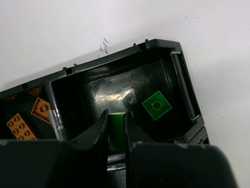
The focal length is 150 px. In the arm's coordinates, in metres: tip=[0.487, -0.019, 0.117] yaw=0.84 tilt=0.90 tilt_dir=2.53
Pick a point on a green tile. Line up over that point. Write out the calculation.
Green tile: pixel (156, 105)
Going straight down, the gripper lands at: (130, 106)
Offset right in the picture ≈ 0.041 m
Offset up in the picture ≈ 0.003 m
Picture right, in the arm's axes = (cos(yaw), sin(yaw)) = (cos(0.84), sin(0.84)) = (0.667, 0.745)
Picture up, in the arm's axes = (-sin(yaw), cos(yaw)) = (-0.745, 0.667)
Move = offset right · picture right + offset up · picture up = 0.041 · (0.667, 0.745) + 0.003 · (-0.745, 0.667) = (0.025, 0.033) m
New position = tip + move = (0.487, -0.019) + (0.025, 0.033) = (0.512, 0.014) m
Length of the move = √(0.025² + 0.033²) = 0.041 m
Lined up already (within 0.02 m)? 0.041 ≥ 0.02, so no
